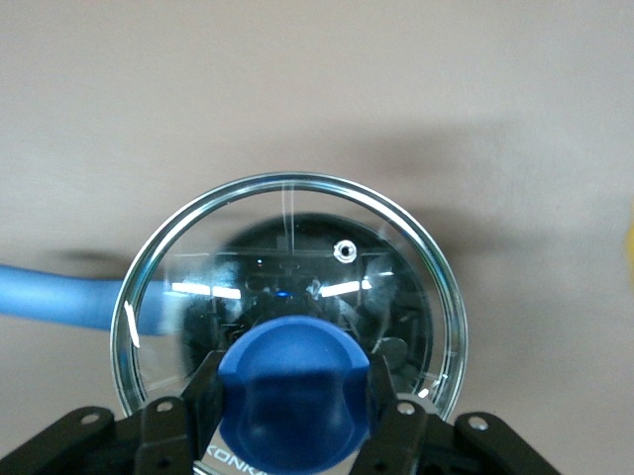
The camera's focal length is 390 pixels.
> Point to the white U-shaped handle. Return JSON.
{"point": null}
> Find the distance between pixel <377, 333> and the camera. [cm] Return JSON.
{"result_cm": 18.9}
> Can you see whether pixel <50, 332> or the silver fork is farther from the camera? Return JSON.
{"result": null}
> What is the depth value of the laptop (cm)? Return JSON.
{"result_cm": null}
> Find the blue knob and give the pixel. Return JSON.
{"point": [293, 391]}
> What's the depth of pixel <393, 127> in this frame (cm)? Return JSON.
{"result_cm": 33.0}
